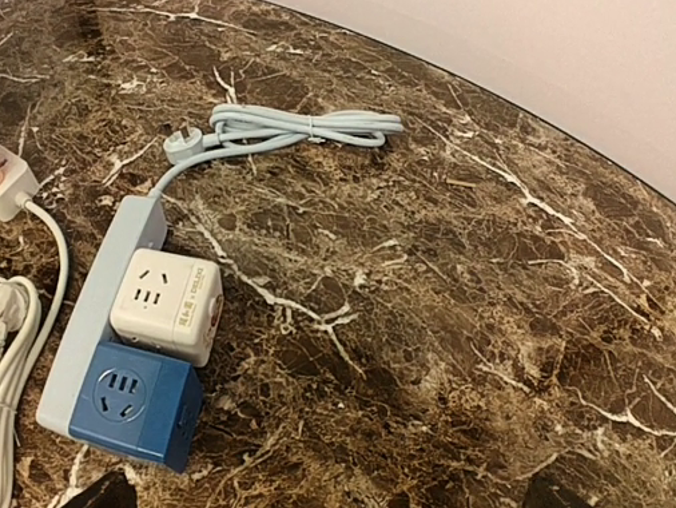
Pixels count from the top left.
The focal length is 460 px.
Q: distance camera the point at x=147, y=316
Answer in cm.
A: I'd say 25.0 cm.
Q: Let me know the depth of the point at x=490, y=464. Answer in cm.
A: Around 28.8 cm.
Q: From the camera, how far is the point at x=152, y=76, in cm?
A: That's 44.9 cm.
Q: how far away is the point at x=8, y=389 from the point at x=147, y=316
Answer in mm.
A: The distance is about 122 mm.
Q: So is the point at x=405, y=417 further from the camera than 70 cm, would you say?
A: no
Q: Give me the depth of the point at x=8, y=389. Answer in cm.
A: It's 24.3 cm away.
